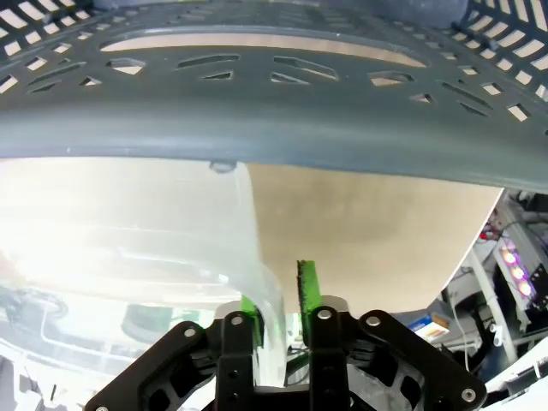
Q1. Is the spot at (439, 314) set back farther from the camera than the spot at (421, 235)?
A1. Yes.

Q2. what is distance of the spot at (517, 312) to the camera
Use cm.
A2. Roughly 137.3 centimetres.

Q3. How far is the spot at (423, 241) from me, looking through this camera (cm)?
A3. Roughly 22.9 centimetres.

Q4. In this picture, how far from the camera is the spot at (486, 360) (cm)?
A4. Roughly 143.1 centimetres.

